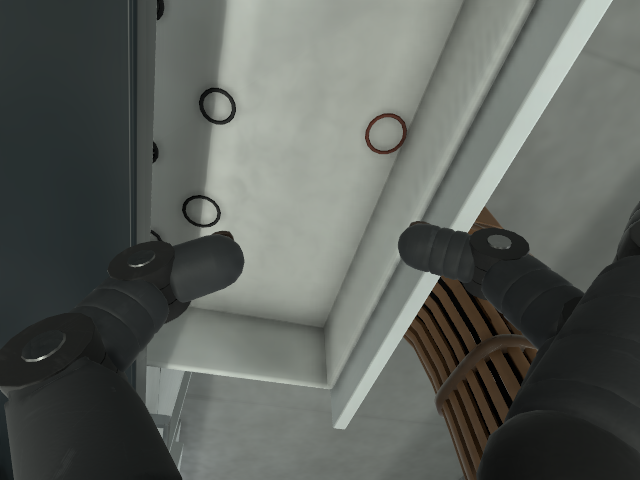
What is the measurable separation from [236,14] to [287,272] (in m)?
0.279

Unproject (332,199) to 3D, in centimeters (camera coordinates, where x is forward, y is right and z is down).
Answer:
(40.3, 1.4, -4.5)

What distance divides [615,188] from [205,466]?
8.099ft

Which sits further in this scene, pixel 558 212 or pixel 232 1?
pixel 558 212

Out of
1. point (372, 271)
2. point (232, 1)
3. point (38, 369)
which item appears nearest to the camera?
point (38, 369)

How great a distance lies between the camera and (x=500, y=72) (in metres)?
0.247

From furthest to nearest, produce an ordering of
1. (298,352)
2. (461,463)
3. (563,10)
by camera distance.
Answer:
(461,463)
(298,352)
(563,10)

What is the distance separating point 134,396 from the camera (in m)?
0.078

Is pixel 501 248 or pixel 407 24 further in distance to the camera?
pixel 407 24

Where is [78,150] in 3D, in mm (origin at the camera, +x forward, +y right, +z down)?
(177, -118, -44)

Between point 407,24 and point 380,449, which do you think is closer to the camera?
point 407,24

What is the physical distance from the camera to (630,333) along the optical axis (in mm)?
48

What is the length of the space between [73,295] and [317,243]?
0.258 m

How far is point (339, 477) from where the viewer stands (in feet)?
7.760

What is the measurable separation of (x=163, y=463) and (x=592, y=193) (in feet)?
4.843

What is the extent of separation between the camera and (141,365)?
297mm

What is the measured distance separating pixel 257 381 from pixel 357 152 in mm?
1581

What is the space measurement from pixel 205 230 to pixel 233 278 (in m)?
0.318

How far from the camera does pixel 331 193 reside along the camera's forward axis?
398mm

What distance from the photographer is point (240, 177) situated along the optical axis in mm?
382

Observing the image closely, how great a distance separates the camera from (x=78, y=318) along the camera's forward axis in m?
0.090

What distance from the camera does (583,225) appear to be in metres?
1.274

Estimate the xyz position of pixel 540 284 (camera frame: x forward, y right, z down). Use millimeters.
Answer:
(90, 55, 11)
